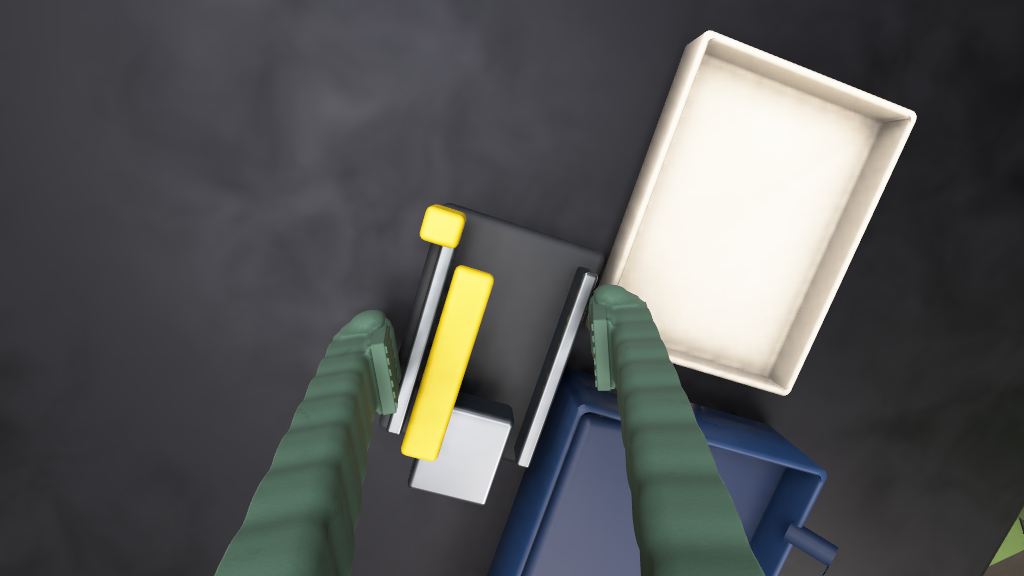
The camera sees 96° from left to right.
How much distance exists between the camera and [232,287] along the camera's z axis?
25.1cm

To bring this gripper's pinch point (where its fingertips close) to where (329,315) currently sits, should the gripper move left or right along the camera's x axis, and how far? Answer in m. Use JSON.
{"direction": "left", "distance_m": 0.092}

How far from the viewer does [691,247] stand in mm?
259

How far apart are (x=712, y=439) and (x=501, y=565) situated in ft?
0.465

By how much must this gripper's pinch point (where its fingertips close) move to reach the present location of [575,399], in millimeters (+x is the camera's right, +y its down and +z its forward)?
(41, 30, 1)

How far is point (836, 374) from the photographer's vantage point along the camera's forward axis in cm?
28.5

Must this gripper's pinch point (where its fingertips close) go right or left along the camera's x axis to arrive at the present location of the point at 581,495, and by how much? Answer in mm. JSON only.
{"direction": "right", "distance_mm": 43}

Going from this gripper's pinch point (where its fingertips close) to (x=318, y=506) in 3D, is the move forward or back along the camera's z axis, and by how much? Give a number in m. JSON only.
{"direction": "back", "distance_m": 0.130}

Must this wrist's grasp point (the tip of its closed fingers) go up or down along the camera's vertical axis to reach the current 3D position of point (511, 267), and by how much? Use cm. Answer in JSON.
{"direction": "up", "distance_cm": 3.6}

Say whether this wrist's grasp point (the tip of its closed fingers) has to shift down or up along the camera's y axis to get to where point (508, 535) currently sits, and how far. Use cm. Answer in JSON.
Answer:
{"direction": "down", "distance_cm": 12.1}

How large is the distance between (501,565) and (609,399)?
122 millimetres

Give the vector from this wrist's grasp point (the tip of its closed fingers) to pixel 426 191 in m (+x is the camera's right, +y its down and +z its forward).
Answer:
(-0.036, -0.076, 0.015)

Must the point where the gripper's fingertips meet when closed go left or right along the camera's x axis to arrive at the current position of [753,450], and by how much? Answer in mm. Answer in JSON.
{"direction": "right", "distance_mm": 132}

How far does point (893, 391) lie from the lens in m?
0.291

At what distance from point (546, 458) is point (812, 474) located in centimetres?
14.1

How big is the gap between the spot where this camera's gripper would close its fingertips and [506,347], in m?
0.021

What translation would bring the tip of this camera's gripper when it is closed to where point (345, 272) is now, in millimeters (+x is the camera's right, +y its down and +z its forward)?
(-81, -34, 21)

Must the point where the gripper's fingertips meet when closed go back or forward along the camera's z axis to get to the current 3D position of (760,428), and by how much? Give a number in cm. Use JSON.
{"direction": "forward", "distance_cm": 4.3}

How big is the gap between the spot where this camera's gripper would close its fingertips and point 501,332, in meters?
0.017

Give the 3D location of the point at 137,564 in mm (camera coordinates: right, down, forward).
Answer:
(-226, 167, 281)
